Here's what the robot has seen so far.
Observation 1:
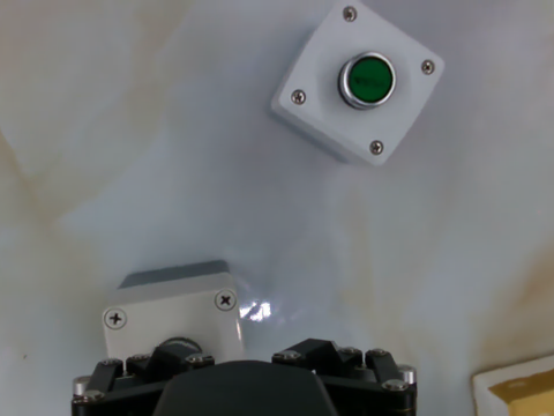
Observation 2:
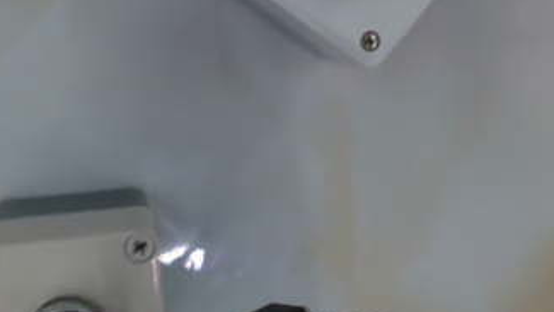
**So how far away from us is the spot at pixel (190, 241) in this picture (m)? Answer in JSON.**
{"value_m": 0.382}

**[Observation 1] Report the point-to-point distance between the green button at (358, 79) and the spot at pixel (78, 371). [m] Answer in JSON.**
{"value_m": 0.272}

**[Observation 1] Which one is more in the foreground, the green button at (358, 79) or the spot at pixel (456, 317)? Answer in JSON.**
{"value": "green button at (358, 79)"}

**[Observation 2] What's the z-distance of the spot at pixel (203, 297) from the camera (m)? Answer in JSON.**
{"value_m": 0.388}

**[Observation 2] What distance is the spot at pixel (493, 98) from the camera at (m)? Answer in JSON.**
{"value_m": 0.401}

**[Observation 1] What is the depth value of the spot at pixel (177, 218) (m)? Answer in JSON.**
{"value_m": 0.362}

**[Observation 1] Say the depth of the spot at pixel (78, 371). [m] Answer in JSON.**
{"value_m": 0.363}

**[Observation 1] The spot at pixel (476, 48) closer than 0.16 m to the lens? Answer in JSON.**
{"value": false}

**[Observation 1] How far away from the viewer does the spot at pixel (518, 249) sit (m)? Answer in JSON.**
{"value_m": 0.400}

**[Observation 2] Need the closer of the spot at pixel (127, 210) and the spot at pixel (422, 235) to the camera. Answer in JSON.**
{"value": "spot at pixel (127, 210)"}

